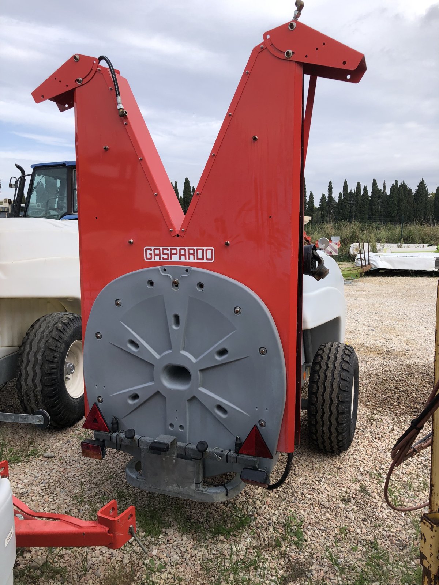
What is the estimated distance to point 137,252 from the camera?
2273 millimetres

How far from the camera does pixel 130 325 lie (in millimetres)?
2283

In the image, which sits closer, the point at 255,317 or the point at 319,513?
the point at 255,317

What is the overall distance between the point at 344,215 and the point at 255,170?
33923 millimetres

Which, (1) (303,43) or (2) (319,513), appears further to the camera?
(2) (319,513)

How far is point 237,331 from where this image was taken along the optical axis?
209 cm

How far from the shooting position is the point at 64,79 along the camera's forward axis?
2.32 m

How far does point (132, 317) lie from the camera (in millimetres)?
2273

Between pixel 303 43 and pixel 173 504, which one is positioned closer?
pixel 303 43

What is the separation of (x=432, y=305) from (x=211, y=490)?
8.65 metres

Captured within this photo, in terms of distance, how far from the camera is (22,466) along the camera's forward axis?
3037mm

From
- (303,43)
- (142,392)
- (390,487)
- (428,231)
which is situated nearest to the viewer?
(303,43)

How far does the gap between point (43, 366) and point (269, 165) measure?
7.43ft

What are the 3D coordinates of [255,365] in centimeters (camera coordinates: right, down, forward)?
(17, 35, 209)

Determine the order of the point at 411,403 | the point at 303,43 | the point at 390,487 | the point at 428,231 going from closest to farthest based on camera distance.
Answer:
the point at 303,43
the point at 390,487
the point at 411,403
the point at 428,231

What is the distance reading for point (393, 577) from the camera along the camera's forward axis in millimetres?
2062

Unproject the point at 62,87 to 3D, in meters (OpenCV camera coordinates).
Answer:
(-0.84, -1.09, 2.33)

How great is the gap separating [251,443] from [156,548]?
756 mm

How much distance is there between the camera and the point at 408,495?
2.69m

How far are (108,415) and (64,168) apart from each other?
356 centimetres

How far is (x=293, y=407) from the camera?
214 cm

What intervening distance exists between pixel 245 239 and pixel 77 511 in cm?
185

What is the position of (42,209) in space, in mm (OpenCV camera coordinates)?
(-2080, -973, 5133)
